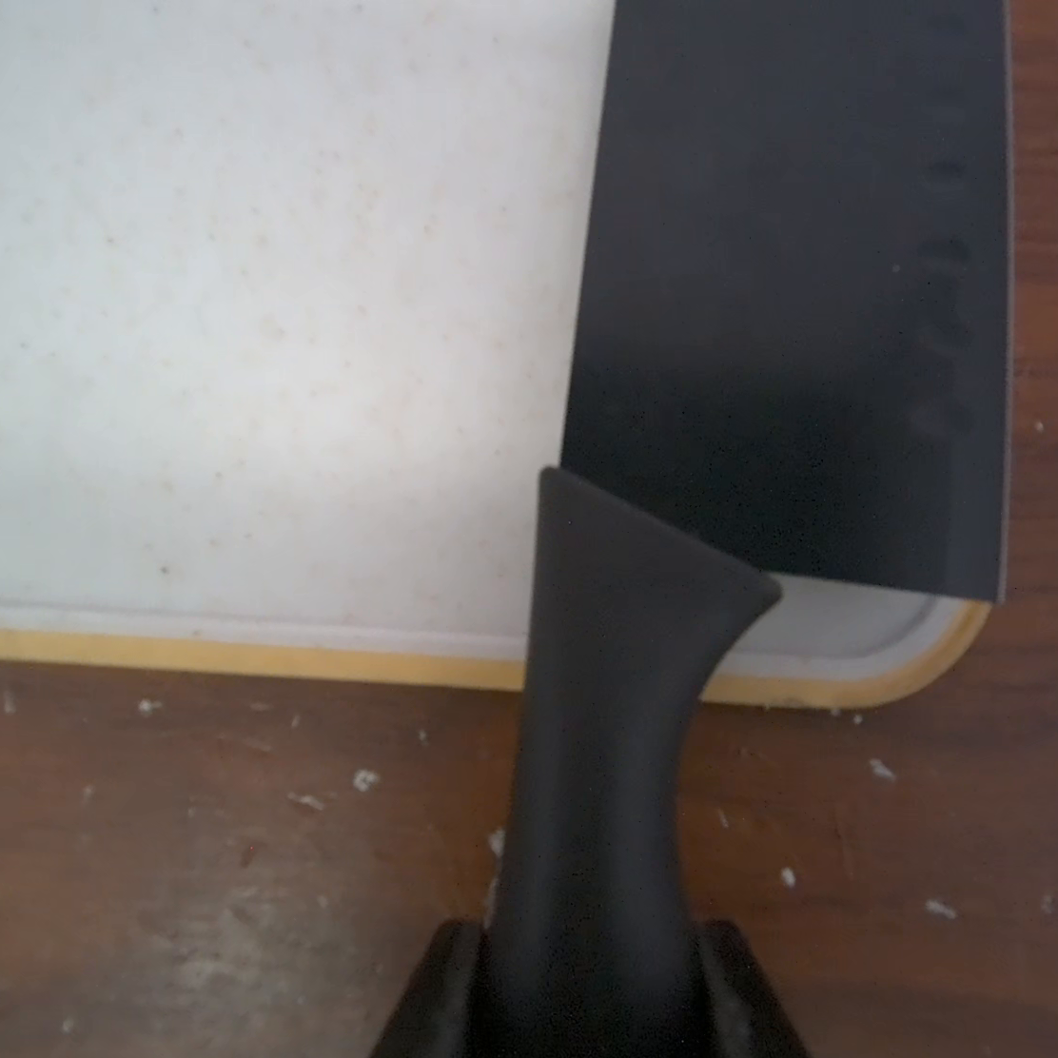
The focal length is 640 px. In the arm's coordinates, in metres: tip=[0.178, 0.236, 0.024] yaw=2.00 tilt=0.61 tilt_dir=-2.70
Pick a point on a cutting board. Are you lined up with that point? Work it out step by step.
Cutting board: pixel (68, 297)
Where the gripper would land if it went straight down: (560, 908)
Gap right in the picture ≈ -0.088 m
Gap up in the picture ≈ 0.096 m
Picture right, in the arm's axes = (cos(yaw), sin(yaw)) = (cos(2.00), sin(2.00)) = (-0.416, 0.909)
Picture up, in the arm's axes = (-sin(yaw), cos(yaw)) = (-0.909, -0.416)
Move = gap right × picture right + gap up × picture up = -0.088 × (-0.416, 0.909) + 0.096 × (-0.909, -0.416) = (-0.051, -0.120) m
Target = tip + move = (0.178, 0.236) + (-0.051, -0.120) = (0.127, 0.116) m
Distance to move = √((-0.051)² + (-0.120)²) = 0.130 m
Lined up (within 0.02 m)? 0.130 ≥ 0.02, so no
